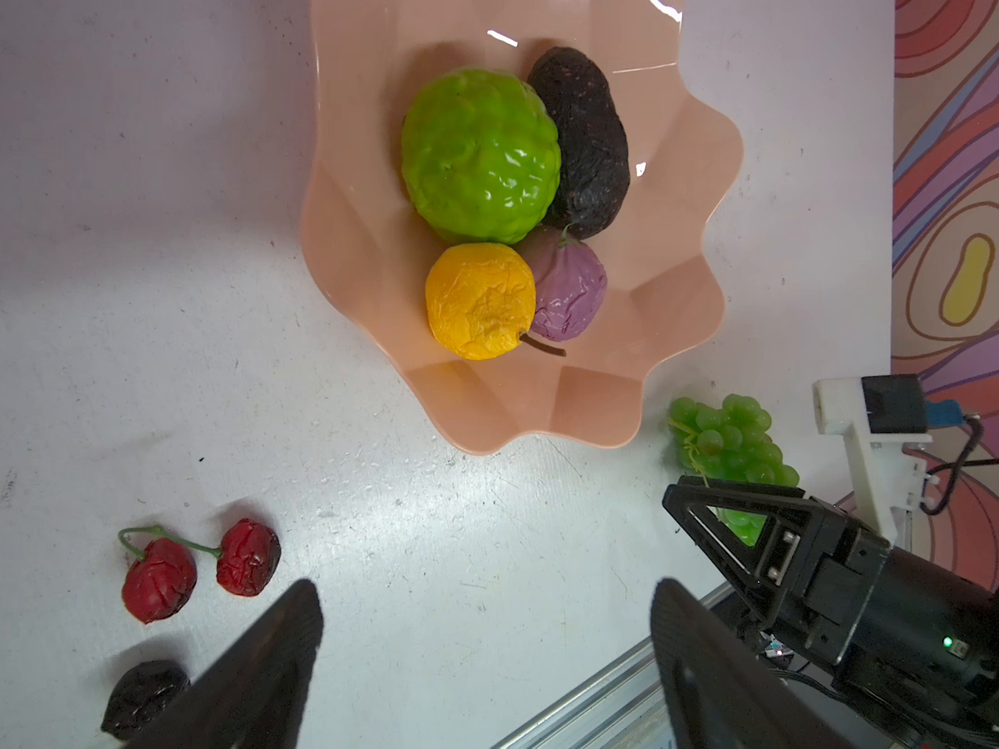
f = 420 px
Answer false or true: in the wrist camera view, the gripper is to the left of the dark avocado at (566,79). true
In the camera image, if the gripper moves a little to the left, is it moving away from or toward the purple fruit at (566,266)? away from
